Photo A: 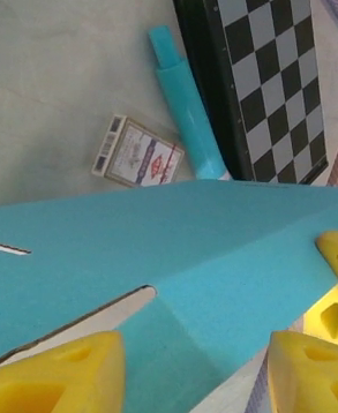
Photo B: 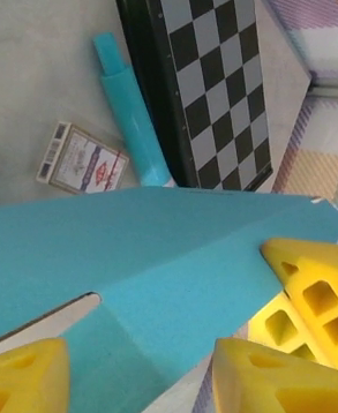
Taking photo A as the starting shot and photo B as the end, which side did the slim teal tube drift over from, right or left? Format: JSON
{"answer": "right"}

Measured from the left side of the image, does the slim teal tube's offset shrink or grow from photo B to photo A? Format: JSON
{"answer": "grow"}

